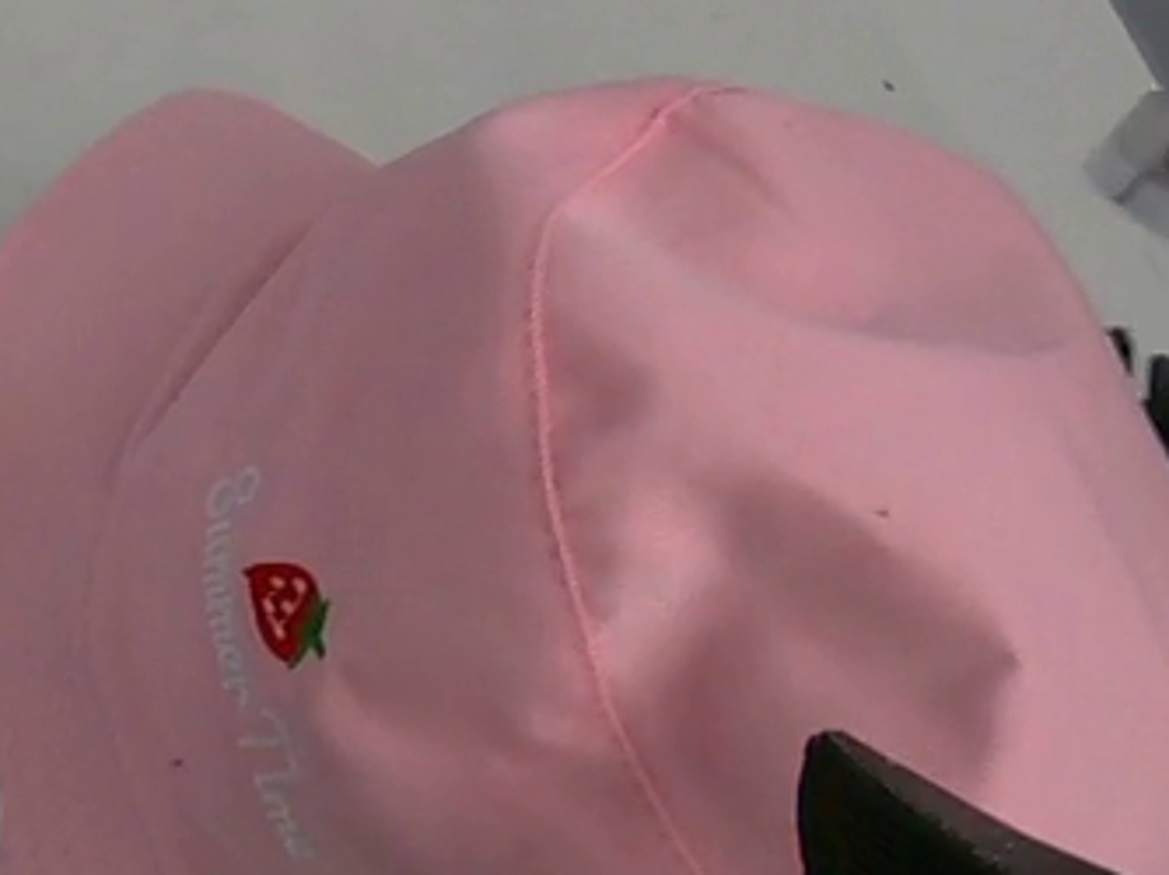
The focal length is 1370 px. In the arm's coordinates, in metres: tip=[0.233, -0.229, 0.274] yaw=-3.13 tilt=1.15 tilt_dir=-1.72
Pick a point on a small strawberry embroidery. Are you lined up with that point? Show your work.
Small strawberry embroidery: at (281, 589)
Spot straight below the gripper: (79, 859)
Offset right in the picture ≈ -0.001 m
Offset up in the picture ≈ 0.028 m
Picture right, in the arm's axes = (cos(yaw), sin(yaw)) = (cos(-3.13), sin(-3.13)) = (-1.000, -0.012)
Picture up, in the arm's axes = (-sin(yaw), cos(yaw)) = (0.012, -1.000)
Move = offset right * picture right + offset up * picture up = -0.001 * (-1.000, -0.012) + 0.028 * (0.012, -1.000) = (0.001, -0.028) m
Target = tip + move = (0.233, -0.229) + (0.001, -0.028) = (0.234, -0.257) m
Length of the move = sqrt(0.001^2 + (-0.028)^2) = 0.028 m
Lined up (within 0.02 m)? 0.028 >= 0.02, so no
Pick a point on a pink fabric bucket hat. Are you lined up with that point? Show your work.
Pink fabric bucket hat: at (390, 554)
Spot straight below the gripper: (79, 859)
Offset right in the picture ≈ 0.008 m
Offset up in the picture ≈ 0.029 m
Picture right, in the arm's axes = (cos(yaw), sin(yaw)) = (cos(-3.13), sin(-3.13)) = (-1.000, -0.012)
Picture up, in the arm's axes = (-sin(yaw), cos(yaw)) = (0.012, -1.000)
Move = offset right * picture right + offset up * picture up = 0.008 * (-1.000, -0.012) + 0.029 * (0.012, -1.000) = (-0.008, -0.029) m
Target = tip + move = (0.233, -0.229) + (-0.008, -0.029) = (0.225, -0.258) m
Length of the move = sqrt((-0.008)^2 + (-0.029)^2) = 0.030 m
Lined up (within 0.02 m)? 0.030 >= 0.02, so no
